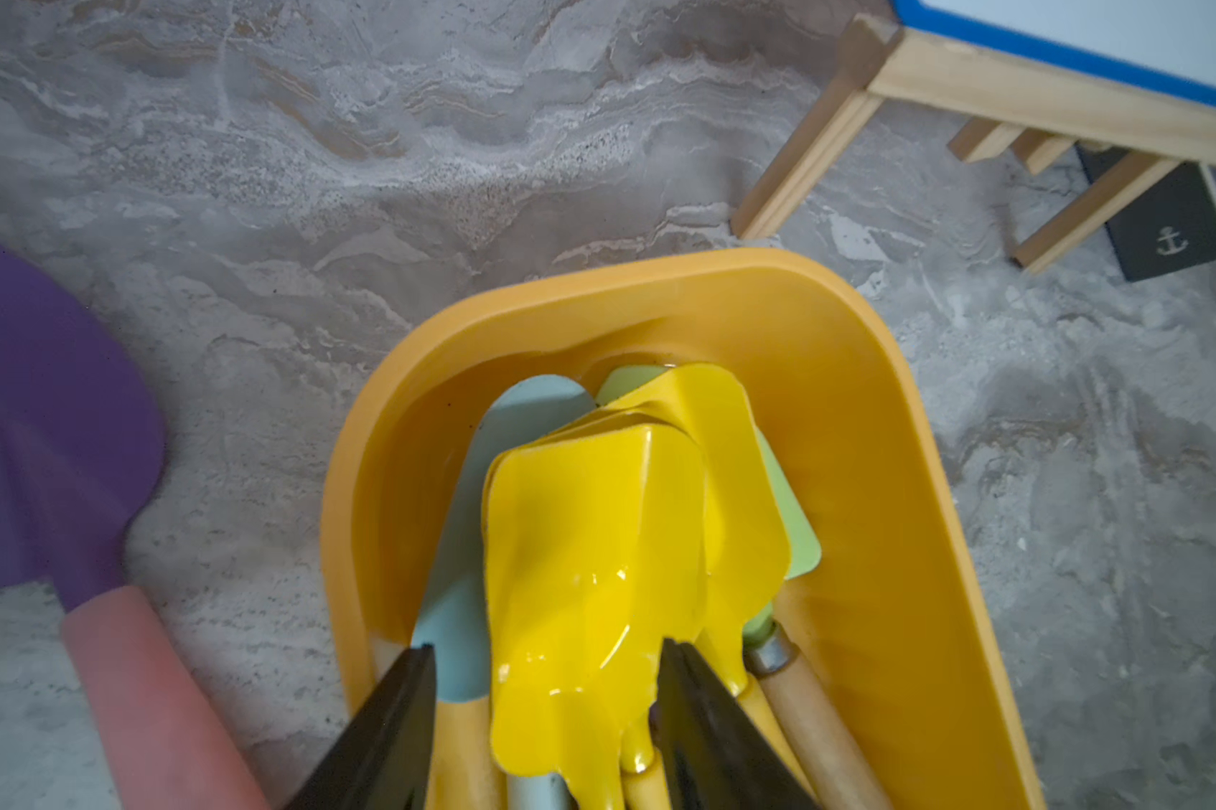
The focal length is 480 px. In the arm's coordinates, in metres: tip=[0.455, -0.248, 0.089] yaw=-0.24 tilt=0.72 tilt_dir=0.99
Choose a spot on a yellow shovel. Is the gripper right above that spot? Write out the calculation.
Yellow shovel: pixel (585, 546)
Where the gripper would land: (536, 650)
Offset right in the image ≈ 0.010 m
Offset up in the image ≈ 0.020 m
Image right, in the arm's axes = (cos(yaw), sin(yaw)) = (cos(-0.24), sin(-0.24)) = (0.971, -0.238)
Image up, in the arm's axes = (-sin(yaw), cos(yaw)) = (0.238, 0.971)
Move = offset right × image right + offset up × image up = 0.010 × (0.971, -0.238) + 0.020 × (0.238, 0.971) = (0.014, 0.017) m
Goal = tip + move = (0.455, -0.248) + (0.014, 0.017) = (0.469, -0.231) m
Length of the move = √(0.014² + 0.017²) = 0.022 m
Lined up (within 0.02 m)? 0.022 ≥ 0.02, so no
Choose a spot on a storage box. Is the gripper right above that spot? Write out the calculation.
Storage box: pixel (876, 410)
Where the gripper would land: (536, 650)
Offset right in the image ≈ 0.110 m
Offset up in the image ≈ 0.054 m
Image right, in the arm's axes = (cos(yaw), sin(yaw)) = (cos(-0.24), sin(-0.24)) = (0.971, -0.238)
Image up, in the arm's axes = (-sin(yaw), cos(yaw)) = (0.238, 0.971)
Move = offset right × image right + offset up × image up = 0.110 × (0.971, -0.238) + 0.054 × (0.238, 0.971) = (0.120, 0.026) m
Goal = tip + move = (0.455, -0.248) + (0.120, 0.026) = (0.575, -0.222) m
Length of the move = √(0.120² + 0.026²) = 0.123 m
Lined up (within 0.02 m)? 0.123 ≥ 0.02, so no
